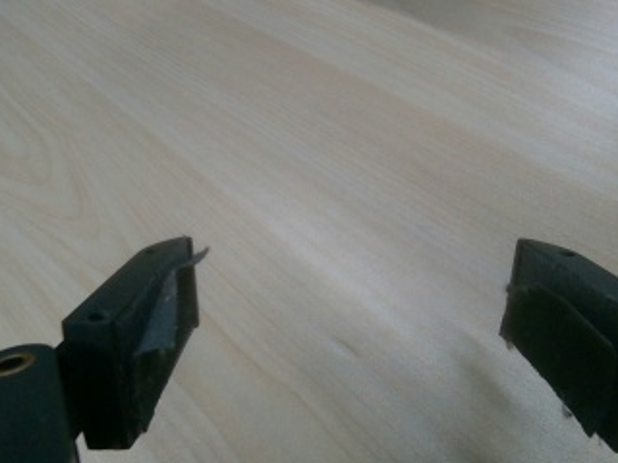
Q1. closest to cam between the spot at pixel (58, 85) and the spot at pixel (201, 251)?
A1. the spot at pixel (201, 251)

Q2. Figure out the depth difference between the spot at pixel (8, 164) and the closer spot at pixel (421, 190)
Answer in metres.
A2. 0.040 m

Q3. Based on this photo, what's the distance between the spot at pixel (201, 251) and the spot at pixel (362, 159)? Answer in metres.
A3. 0.072 m

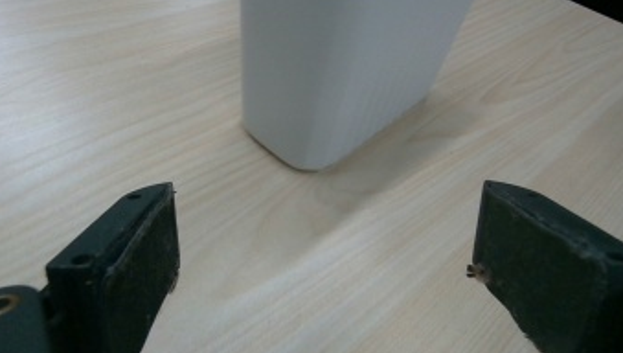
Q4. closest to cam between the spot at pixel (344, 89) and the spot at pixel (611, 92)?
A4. the spot at pixel (344, 89)

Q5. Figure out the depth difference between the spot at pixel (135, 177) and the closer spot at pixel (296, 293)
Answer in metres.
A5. 0.029 m

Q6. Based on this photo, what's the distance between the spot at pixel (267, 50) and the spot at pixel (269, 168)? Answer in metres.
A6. 0.071 m

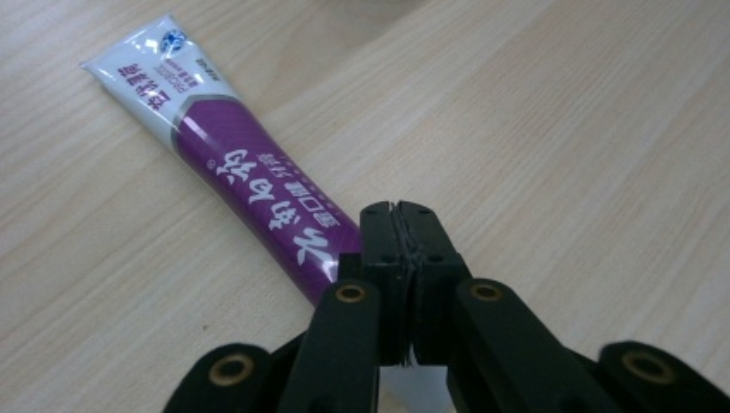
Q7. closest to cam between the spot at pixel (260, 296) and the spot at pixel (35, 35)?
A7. the spot at pixel (260, 296)

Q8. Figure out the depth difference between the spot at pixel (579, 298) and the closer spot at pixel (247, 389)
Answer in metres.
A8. 0.086 m

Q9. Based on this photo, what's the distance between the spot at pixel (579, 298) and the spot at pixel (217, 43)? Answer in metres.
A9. 0.194 m

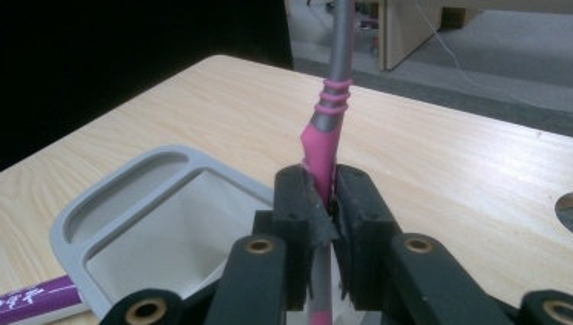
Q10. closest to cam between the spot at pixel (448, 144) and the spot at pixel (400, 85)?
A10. the spot at pixel (448, 144)

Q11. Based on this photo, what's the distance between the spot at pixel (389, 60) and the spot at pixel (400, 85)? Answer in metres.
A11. 0.147 m

